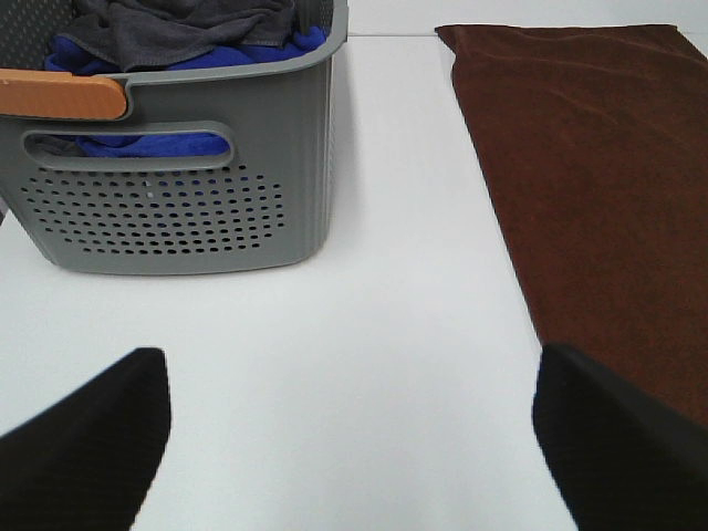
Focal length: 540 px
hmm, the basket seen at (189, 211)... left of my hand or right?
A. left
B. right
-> A. left
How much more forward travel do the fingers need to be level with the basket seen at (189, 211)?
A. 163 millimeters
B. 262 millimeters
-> B. 262 millimeters
